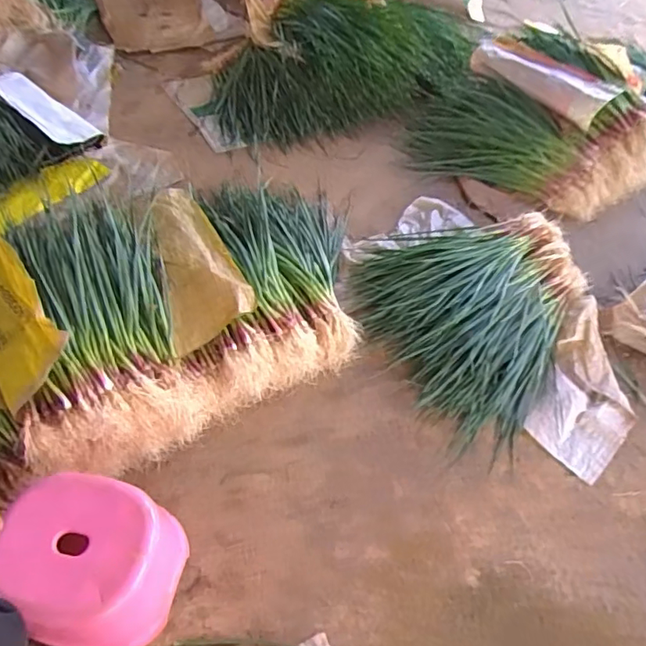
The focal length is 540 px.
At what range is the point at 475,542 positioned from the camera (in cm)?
119.6

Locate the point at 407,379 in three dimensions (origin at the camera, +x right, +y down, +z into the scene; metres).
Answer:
(0.226, 0.151, 1.443)

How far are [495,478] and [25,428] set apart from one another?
3.479 ft

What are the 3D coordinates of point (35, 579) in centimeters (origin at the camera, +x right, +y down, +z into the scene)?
(-49.5, 44.1, 93.1)

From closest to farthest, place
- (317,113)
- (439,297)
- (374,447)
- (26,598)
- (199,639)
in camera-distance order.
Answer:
1. (26,598)
2. (199,639)
3. (374,447)
4. (439,297)
5. (317,113)

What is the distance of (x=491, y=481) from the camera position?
129.4cm

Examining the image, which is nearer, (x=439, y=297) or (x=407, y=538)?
(x=407, y=538)

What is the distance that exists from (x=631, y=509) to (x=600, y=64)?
5.166 ft

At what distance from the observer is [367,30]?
2228 mm

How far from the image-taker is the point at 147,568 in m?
0.936

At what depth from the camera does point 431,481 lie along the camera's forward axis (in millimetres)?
1290

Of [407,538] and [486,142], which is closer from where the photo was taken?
[407,538]

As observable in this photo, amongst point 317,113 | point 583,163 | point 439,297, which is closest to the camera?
point 439,297

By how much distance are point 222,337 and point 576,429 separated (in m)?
0.931

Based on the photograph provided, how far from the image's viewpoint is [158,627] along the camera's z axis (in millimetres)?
1053

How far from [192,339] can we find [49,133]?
123.0cm

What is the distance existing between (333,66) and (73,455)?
180.6 cm

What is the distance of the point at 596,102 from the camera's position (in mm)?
1861

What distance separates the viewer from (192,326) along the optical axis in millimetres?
1367

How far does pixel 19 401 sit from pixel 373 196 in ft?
4.404

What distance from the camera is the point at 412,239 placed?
1712 mm

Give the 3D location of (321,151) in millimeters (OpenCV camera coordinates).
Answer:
(-8, -690, 2174)
